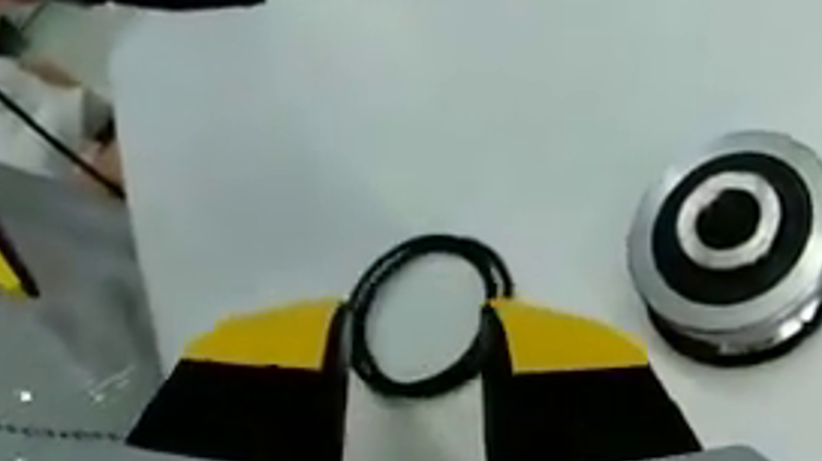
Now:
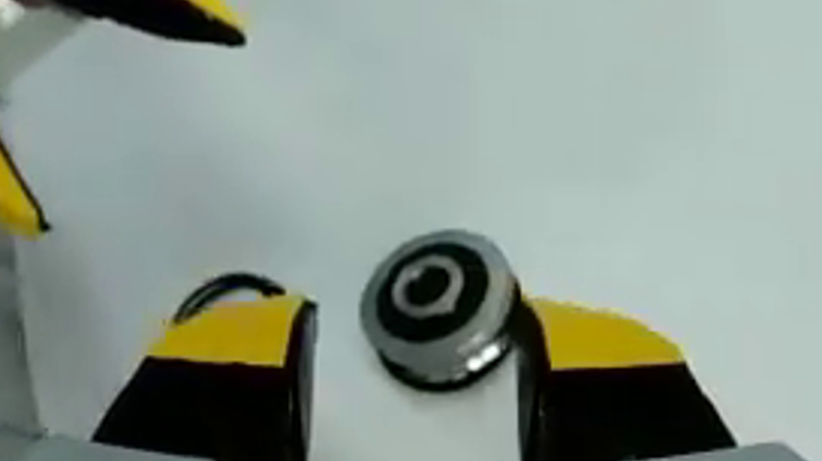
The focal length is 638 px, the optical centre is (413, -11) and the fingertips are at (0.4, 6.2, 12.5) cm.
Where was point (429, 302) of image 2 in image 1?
[735, 245]
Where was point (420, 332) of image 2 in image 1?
[720, 290]
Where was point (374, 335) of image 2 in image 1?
[654, 296]
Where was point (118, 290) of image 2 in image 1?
[219, 278]
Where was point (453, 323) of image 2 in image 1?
[768, 275]
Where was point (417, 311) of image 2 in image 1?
[718, 259]
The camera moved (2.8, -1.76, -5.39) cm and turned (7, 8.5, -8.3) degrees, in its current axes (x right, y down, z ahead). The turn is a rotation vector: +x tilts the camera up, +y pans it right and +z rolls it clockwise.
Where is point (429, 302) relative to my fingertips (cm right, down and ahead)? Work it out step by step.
In image 1: (735, 245)
Lens distortion: too large to triangulate
Depth ≈ 14.9 cm
Right of the camera ≈ 0.4 cm
Down from the camera ≈ 8.0 cm
Offset = (right, down, depth) - fingertips = (0.4, 8.0, 14.9) - (0.4, 6.2, 12.5) = (0.0, 1.8, 2.4) cm
Between the fingers? no
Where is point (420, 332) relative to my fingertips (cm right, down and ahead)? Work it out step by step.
In image 1: (720, 290)
Lens distortion: too large to triangulate
Depth ≈ 14.4 cm
Right of the camera ≈ 0.2 cm
Down from the camera ≈ 8.6 cm
Offset = (right, down, depth) - fingertips = (0.2, 8.6, 14.4) - (0.4, 6.2, 12.5) = (-0.2, 2.4, 1.9) cm
Between the fingers? no
